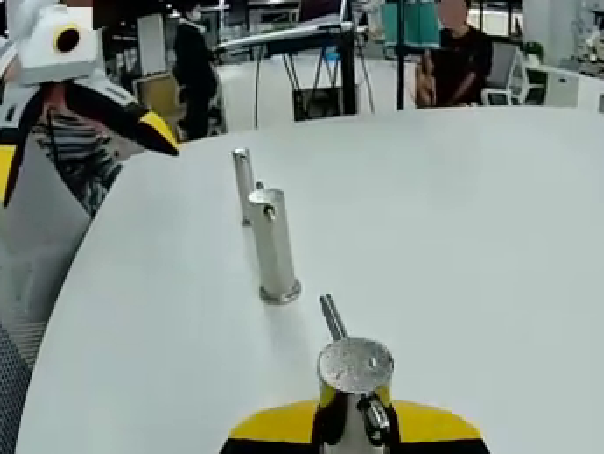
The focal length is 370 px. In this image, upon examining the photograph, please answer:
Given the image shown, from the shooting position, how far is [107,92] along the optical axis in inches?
11.69

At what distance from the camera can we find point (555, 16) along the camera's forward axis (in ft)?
12.756

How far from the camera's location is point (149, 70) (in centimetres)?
484.3

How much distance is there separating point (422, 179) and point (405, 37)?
5.519ft

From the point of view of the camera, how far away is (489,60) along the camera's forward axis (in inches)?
76.72

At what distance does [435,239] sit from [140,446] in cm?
23.1

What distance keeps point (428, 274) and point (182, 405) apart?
0.533ft

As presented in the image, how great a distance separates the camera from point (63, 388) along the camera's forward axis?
16.0 centimetres

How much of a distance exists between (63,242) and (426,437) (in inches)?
14.42

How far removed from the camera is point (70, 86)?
283 millimetres

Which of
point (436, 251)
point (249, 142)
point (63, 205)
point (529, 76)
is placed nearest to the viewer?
point (436, 251)

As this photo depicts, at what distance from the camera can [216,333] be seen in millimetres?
196

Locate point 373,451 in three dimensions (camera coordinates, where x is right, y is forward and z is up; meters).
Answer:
(0.021, 0.098, -0.069)

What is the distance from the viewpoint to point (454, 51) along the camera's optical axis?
190.9 cm

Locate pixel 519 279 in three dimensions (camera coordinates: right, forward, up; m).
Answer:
(0.138, 0.207, -0.033)

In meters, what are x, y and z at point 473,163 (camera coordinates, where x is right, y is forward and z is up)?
(0.202, 0.403, 0.076)

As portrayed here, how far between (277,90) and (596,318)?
81.53 inches

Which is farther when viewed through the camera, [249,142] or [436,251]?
[249,142]

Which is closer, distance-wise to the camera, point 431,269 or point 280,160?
point 431,269

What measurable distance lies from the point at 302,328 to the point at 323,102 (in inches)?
94.92

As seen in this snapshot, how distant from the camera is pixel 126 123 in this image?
11.65 inches

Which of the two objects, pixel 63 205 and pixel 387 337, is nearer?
pixel 387 337

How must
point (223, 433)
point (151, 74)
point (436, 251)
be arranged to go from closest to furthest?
point (223, 433) < point (436, 251) < point (151, 74)
